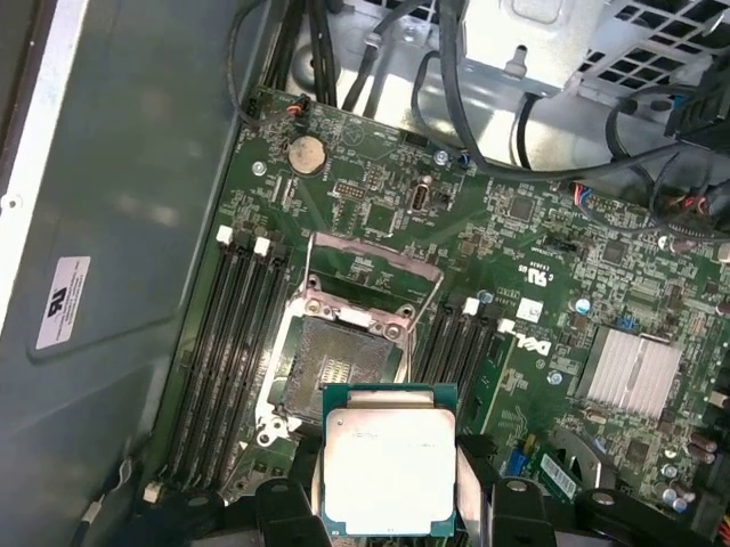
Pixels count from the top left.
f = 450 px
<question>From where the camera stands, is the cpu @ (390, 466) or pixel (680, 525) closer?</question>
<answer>pixel (680, 525)</answer>
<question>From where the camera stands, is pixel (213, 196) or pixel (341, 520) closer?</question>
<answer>pixel (341, 520)</answer>
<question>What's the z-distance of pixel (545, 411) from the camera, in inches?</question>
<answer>10 inches</answer>
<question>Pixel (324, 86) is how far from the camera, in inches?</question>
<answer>10 inches</answer>
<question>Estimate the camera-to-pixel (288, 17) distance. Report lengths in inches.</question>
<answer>10 inches</answer>
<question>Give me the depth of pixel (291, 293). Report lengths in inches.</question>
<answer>10 inches</answer>
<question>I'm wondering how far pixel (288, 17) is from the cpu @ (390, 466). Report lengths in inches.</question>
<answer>10 inches</answer>
